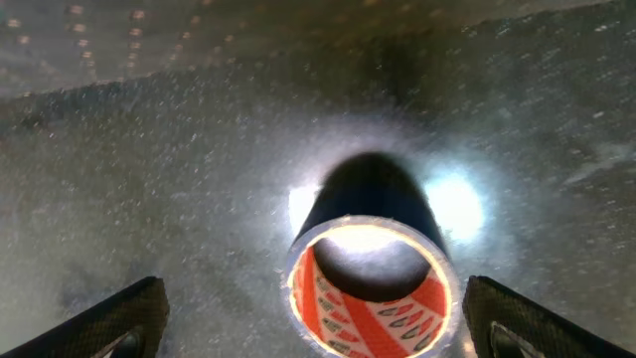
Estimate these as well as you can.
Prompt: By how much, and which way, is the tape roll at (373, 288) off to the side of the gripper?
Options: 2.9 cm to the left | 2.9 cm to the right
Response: 2.9 cm to the right

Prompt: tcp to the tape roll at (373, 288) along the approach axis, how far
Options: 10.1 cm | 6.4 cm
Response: 6.4 cm

